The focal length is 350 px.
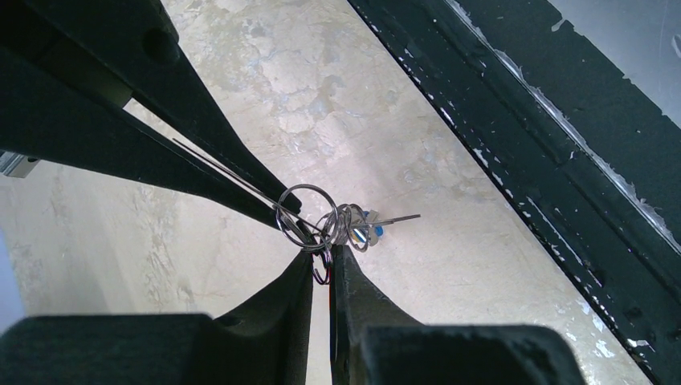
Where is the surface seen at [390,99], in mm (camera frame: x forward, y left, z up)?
(321, -42, 89)

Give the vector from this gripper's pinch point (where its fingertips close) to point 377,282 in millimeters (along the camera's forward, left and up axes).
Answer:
(170, -37, -56)

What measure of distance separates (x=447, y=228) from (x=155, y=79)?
0.839 ft

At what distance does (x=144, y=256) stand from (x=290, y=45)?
328 mm

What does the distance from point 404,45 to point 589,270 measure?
0.780 feet

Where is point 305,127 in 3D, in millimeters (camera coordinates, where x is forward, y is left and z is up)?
(357, 42, 70)

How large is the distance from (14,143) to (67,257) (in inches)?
23.26

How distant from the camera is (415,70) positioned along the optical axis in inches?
12.17

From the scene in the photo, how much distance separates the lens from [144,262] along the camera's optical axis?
1.481 ft

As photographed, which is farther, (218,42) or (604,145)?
(218,42)

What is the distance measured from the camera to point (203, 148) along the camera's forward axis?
4.01 inches

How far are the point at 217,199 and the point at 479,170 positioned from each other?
23.3cm

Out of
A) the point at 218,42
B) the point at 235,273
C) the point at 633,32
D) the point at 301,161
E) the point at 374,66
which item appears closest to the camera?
the point at 633,32

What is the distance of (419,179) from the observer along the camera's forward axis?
1.004 feet

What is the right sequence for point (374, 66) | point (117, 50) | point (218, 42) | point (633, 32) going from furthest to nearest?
point (218, 42) > point (374, 66) > point (633, 32) > point (117, 50)

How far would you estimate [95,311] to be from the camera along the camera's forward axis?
490mm

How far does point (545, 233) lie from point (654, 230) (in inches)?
2.54

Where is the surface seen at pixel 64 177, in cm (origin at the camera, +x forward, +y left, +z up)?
(53.8, 44.4, 2.8)

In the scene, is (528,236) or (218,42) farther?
(218,42)

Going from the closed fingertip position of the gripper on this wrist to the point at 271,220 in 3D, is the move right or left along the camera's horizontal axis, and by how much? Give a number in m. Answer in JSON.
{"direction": "left", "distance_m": 0.020}

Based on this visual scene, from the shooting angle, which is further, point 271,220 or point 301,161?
point 301,161

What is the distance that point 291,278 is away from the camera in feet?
0.340

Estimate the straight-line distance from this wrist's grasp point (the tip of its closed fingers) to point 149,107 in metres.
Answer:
0.087

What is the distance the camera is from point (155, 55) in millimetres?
84

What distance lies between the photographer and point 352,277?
0.345 ft

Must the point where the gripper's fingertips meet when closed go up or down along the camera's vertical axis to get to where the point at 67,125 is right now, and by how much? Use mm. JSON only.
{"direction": "up", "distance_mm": 40}

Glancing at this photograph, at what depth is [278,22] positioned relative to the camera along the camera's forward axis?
1.238 ft
